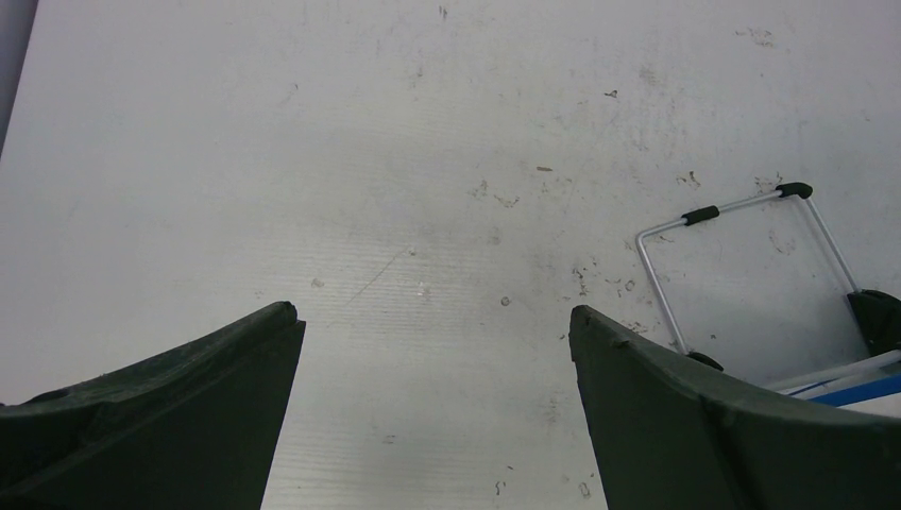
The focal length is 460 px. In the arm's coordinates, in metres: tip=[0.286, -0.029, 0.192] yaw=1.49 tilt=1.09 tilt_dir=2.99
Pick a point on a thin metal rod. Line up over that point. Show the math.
Thin metal rod: at (815, 211)
Spot straight below the gripper: (410, 334)
Error right in the picture ≈ 0.336 m
Error up in the picture ≈ 0.105 m
Picture right, in the arm's axes = (cos(yaw), sin(yaw)) = (cos(1.49), sin(1.49)) = (0.081, 0.997)
Picture up, in the arm's axes = (-sin(yaw), cos(yaw)) = (-0.997, 0.081)
Move = error right × picture right + error up × picture up = 0.336 × (0.081, 0.997) + 0.105 × (-0.997, 0.081) = (-0.077, 0.343) m
New position = tip + move = (0.286, -0.029) + (-0.077, 0.343) = (0.209, 0.314) m
Distance to move = √((-0.077)² + 0.343²) = 0.352 m
Lined up already (within 0.02 m)? 0.352 ≥ 0.02, so no
